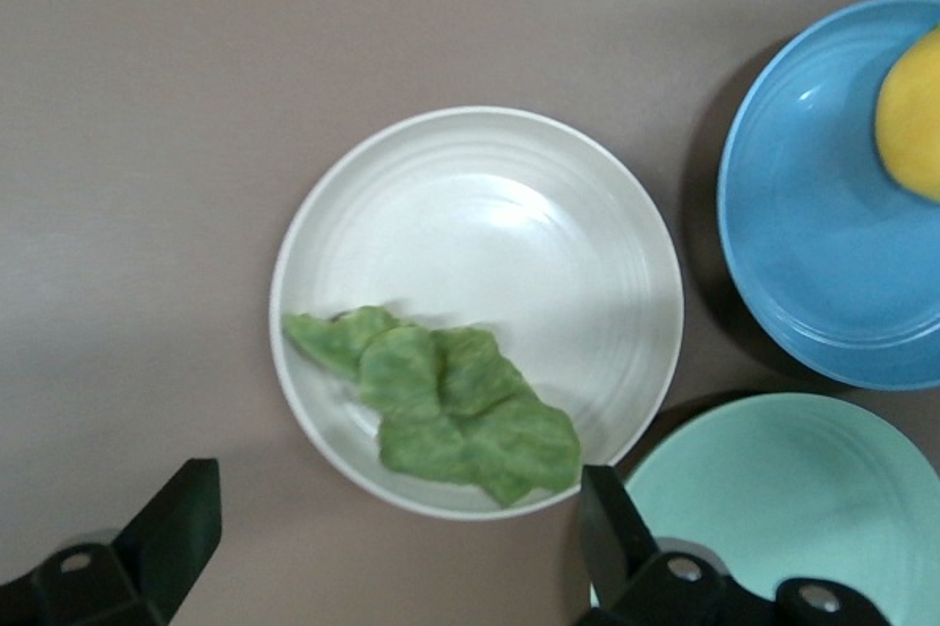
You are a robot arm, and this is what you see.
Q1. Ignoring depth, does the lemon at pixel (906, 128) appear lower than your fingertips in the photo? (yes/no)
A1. No.

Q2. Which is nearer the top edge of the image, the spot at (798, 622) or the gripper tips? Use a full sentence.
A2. The gripper tips are nearer the top of the image than the spot at (798, 622).

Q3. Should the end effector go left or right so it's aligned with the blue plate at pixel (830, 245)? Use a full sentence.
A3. Relative to my fingers, the blue plate at pixel (830, 245) is on my right.

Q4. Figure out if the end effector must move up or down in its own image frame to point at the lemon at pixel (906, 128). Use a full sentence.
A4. In image space, the end effector points at the lemon at pixel (906, 128) after moving up.

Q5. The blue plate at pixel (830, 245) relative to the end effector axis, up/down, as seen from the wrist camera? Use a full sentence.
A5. Measured in the wrist cam image, the blue plate at pixel (830, 245)'s vertical distance from the end effector's aim line is 5.6 cm up.

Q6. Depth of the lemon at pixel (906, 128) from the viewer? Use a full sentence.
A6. From the look of it, the lemon at pixel (906, 128) is 29.9 cm from the camera.

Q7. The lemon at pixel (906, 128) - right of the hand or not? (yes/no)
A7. yes

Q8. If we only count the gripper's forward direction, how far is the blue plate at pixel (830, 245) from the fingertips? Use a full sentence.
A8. The along-axis distance from the fingertips to the blue plate at pixel (830, 245) works out to 16.6 cm.

